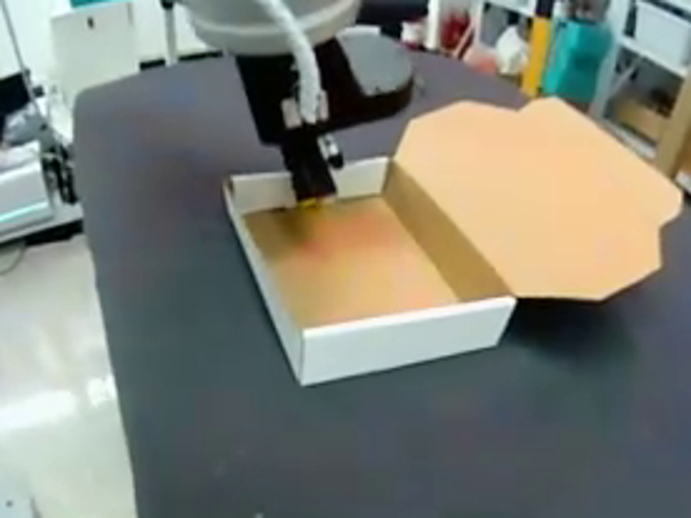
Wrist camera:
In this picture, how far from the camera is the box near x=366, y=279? The depth is 38.4 cm.
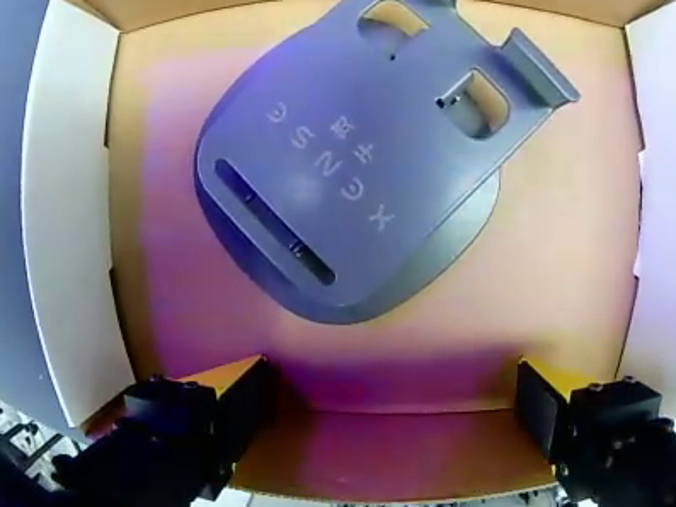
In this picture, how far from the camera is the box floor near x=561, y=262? The depth is 9.2 cm.
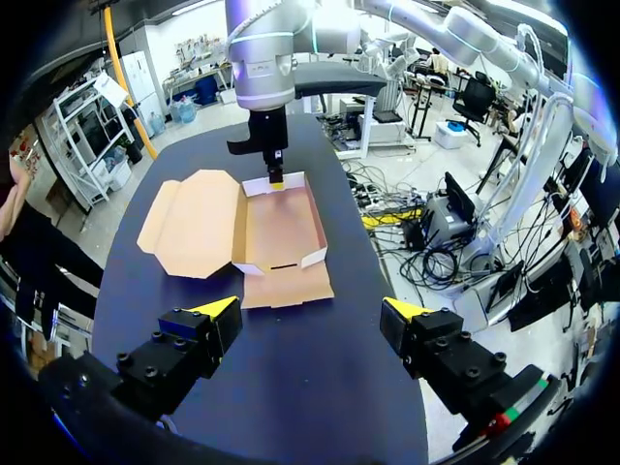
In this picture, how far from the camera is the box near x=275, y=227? The depth is 38.6 cm.
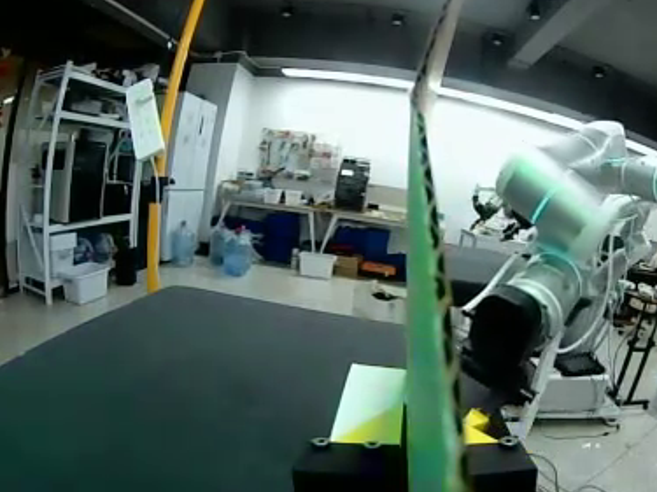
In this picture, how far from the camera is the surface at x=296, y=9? The depth is 428.1 cm.
